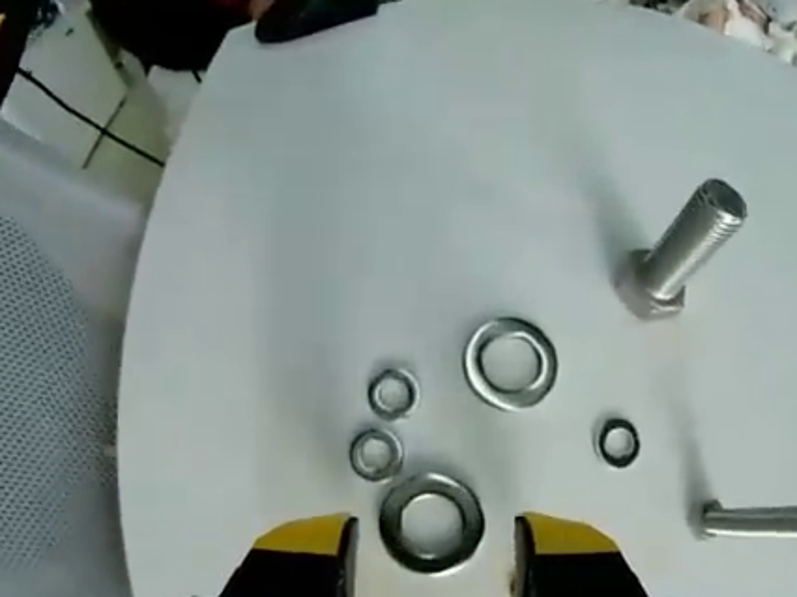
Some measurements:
the large bolt at column 653, row 279 depth (from camera) (mm)	135
gripper opening for the small washer at column 367, row 466 (mm)	19
the small washer at column 367, row 466 z distance from camera (mm)	139
